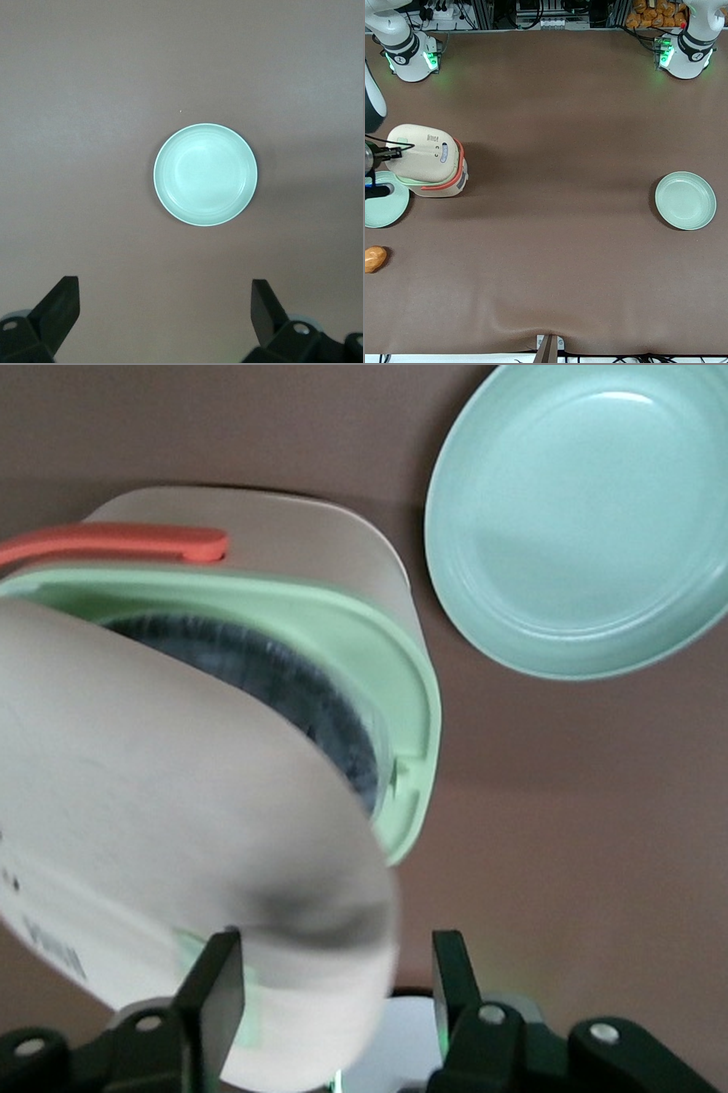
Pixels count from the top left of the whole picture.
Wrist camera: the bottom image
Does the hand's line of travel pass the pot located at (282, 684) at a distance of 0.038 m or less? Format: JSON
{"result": false}

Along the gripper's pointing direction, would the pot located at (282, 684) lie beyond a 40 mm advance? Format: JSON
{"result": true}

